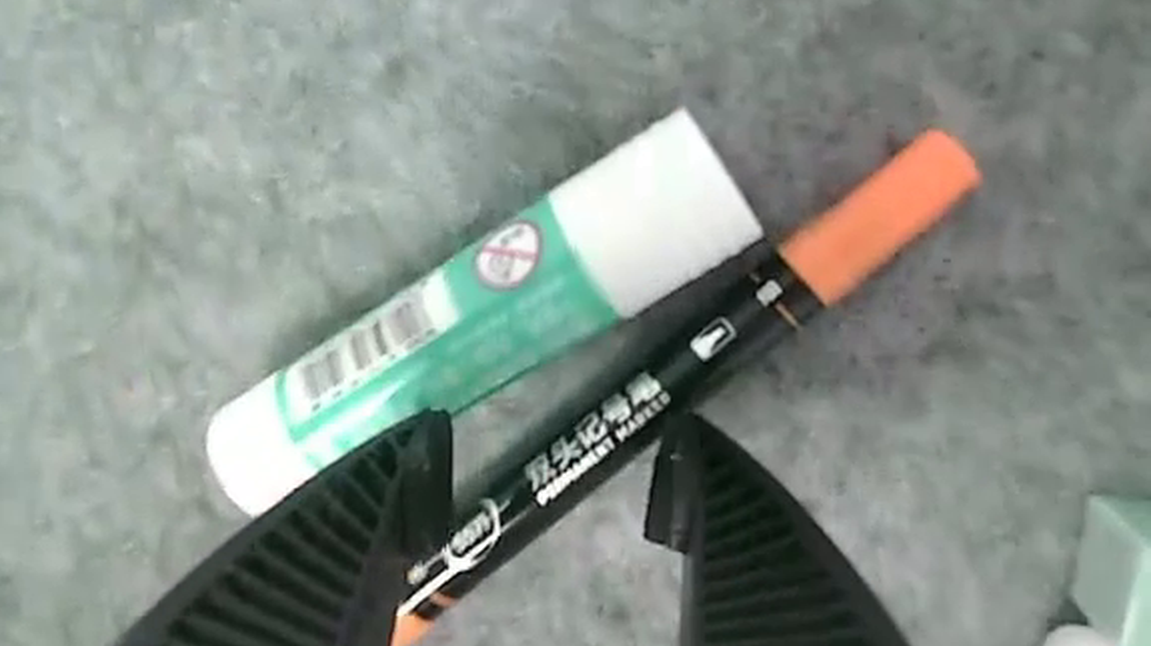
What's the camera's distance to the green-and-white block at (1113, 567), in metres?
Depth: 0.120 metres.
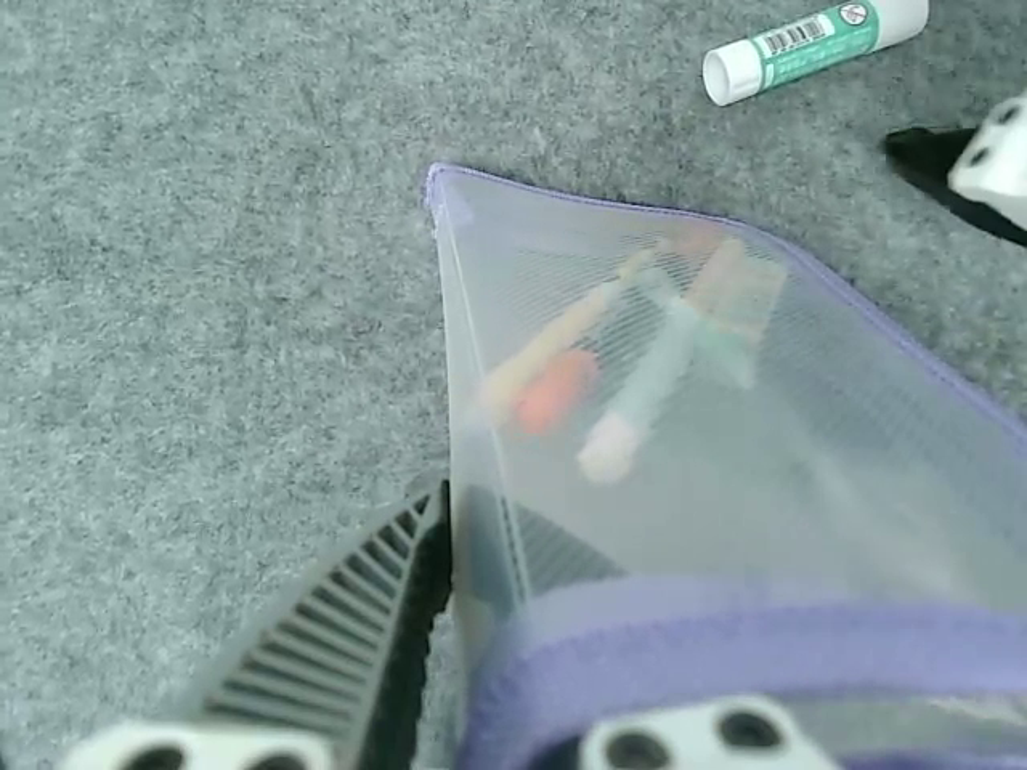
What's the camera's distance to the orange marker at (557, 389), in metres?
Depth: 0.192 metres.
